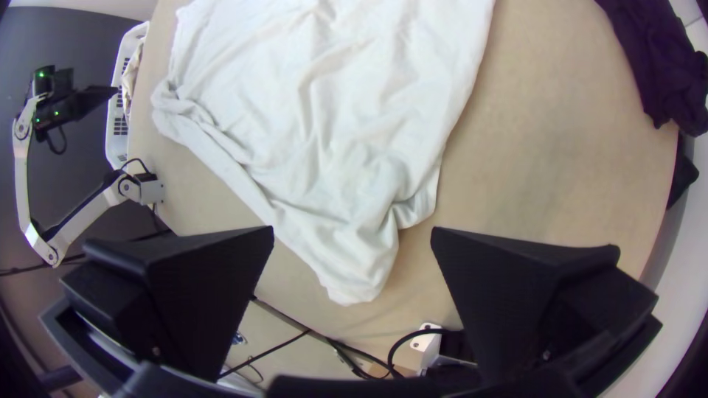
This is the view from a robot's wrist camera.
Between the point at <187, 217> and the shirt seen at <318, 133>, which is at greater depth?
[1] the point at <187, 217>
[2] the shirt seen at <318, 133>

[1] the point at <187, 217>

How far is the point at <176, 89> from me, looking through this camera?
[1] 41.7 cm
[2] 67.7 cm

[1] 41.7 cm

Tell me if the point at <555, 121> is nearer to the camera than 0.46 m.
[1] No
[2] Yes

[2] Yes

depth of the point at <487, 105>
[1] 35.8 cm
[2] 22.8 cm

[2] 22.8 cm

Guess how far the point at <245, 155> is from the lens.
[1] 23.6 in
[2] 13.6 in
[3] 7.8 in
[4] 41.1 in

[2] 13.6 in

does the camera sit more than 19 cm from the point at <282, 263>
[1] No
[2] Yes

[2] Yes

